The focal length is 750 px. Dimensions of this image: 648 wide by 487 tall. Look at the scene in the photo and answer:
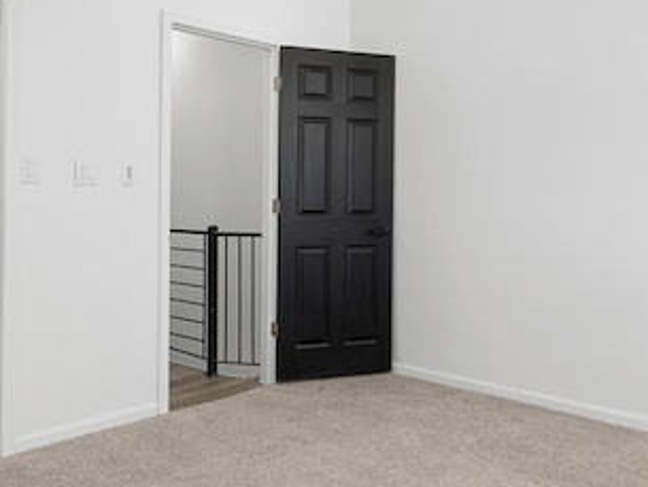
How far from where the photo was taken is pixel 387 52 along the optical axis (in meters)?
4.96

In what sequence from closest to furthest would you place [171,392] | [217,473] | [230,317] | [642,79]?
[217,473]
[642,79]
[171,392]
[230,317]

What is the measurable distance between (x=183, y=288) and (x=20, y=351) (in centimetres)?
284

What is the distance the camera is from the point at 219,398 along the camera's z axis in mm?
4502

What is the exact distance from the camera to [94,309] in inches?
148

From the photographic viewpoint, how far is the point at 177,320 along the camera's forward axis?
6.09 metres

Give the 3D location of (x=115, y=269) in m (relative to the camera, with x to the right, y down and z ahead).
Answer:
(-1.07, 0.12, 3.83)

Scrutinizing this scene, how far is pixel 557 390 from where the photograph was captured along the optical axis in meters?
4.29

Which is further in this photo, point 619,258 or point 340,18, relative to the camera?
point 340,18

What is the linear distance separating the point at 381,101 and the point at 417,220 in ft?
2.66

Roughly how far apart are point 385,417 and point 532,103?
194 centimetres

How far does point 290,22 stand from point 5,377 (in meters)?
2.70

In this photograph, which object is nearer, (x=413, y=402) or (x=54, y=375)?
(x=54, y=375)

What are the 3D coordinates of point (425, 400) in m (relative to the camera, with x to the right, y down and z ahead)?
(0.58, 0.89, 4.42)

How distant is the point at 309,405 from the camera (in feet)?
14.2

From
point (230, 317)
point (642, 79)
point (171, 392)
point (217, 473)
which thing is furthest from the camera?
point (230, 317)

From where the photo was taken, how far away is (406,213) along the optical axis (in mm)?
4944

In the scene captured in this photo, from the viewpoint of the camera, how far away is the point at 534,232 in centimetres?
433

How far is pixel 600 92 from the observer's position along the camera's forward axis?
4.02 meters

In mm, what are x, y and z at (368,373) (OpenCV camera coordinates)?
(286, 834, 4981)

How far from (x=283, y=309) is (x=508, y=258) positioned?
140 cm

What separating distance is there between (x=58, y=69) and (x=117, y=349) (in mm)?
1437

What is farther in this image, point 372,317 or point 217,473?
point 372,317
